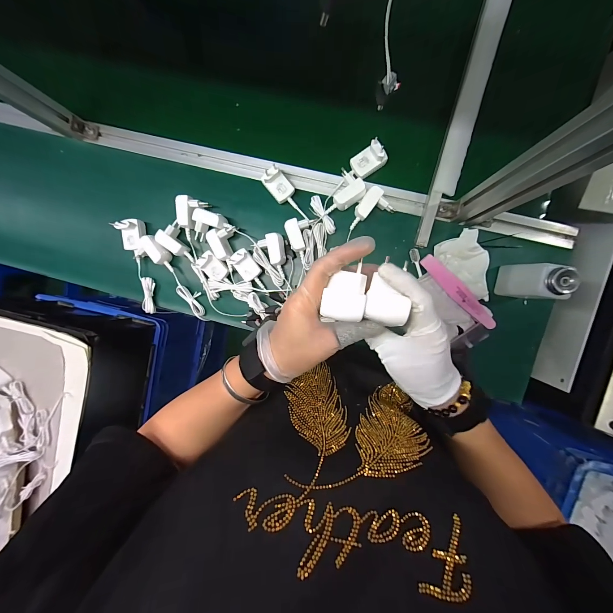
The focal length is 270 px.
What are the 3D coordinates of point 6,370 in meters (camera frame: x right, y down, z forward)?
(-0.684, 0.145, 0.609)

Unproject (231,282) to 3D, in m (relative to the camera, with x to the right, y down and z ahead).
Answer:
(-0.152, -0.049, 0.543)

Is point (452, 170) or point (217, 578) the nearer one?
point (217, 578)

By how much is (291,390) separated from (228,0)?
3.256 feet

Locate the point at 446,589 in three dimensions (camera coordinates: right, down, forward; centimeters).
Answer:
(8.0, 16.2, 15.3)

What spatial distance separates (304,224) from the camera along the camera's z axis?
499mm

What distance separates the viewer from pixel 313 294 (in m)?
0.24

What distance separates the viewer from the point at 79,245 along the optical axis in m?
0.66

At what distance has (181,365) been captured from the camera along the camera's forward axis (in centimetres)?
105.4

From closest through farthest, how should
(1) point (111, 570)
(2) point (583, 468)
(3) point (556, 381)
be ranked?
(1) point (111, 570)
(2) point (583, 468)
(3) point (556, 381)

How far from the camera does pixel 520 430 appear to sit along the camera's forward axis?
0.57 meters

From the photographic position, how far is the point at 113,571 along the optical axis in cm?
14.9

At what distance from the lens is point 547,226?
1.633ft

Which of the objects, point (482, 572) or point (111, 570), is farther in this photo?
point (482, 572)

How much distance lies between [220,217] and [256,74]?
2.045 ft

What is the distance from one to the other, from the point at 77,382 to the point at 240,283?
39.4cm

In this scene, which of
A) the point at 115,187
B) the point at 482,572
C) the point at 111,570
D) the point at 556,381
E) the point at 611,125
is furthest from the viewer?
the point at 115,187

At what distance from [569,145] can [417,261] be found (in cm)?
26.4

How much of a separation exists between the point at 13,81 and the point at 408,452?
2.621 ft

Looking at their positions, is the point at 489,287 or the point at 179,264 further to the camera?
the point at 179,264

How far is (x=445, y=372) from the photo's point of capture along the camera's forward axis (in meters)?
0.25

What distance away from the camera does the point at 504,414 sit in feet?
2.04

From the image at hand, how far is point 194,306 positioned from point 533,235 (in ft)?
2.20
